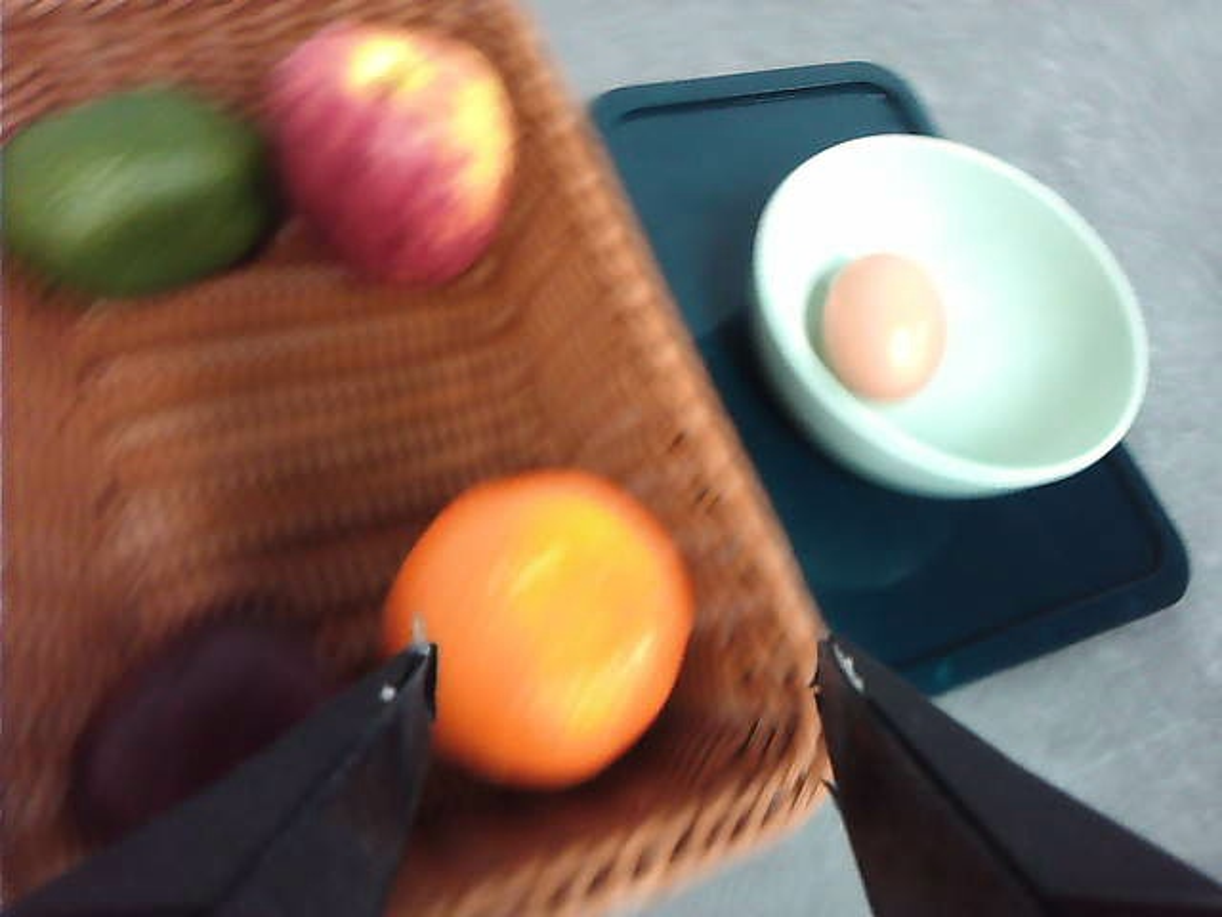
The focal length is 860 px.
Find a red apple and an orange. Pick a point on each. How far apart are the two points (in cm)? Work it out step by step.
Red apple: pixel (392, 119), depth ≈ 24.2 cm
Orange: pixel (545, 581), depth ≈ 20.7 cm
Offset in the image plane ≈ 13.2 cm
Depth offset = 24.2 - 20.7 = 3.5 cm
Total distance = sqrt(offset in the image plane^2 + depth offset^2) = sqrt(13.2^2 + 3.5^2) = 13.7 cm
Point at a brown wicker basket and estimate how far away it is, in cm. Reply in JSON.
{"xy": [260, 428], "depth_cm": 26.8}
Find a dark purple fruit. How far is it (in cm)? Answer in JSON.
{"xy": [210, 702], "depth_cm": 18.1}
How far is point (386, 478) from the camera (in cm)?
27.1
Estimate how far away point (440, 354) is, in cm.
29.4
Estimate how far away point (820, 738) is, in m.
0.212
